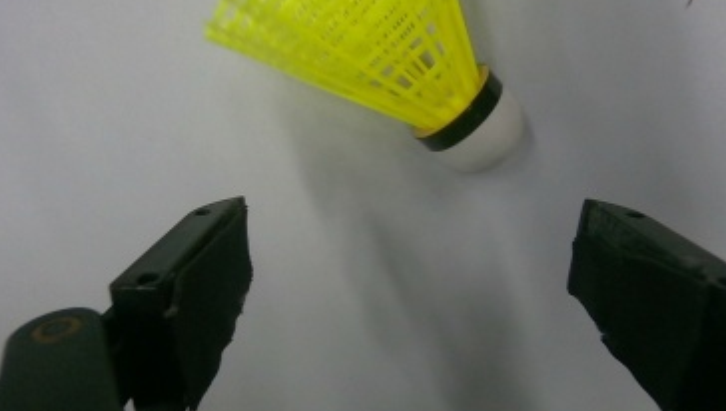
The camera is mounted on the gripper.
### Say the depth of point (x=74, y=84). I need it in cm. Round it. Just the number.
14

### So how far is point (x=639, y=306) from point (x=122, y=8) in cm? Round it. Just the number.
15

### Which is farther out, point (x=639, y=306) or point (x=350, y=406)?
point (x=350, y=406)

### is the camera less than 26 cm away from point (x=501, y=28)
Yep.

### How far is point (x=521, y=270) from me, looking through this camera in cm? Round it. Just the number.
14

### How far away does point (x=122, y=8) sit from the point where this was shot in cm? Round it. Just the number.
13

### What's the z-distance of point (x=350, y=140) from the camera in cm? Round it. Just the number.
14

